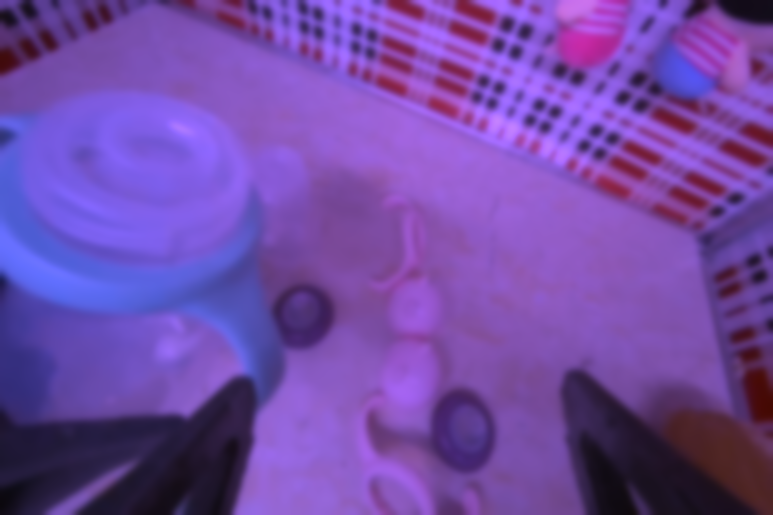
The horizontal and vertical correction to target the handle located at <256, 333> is two inches left and zero inches up.
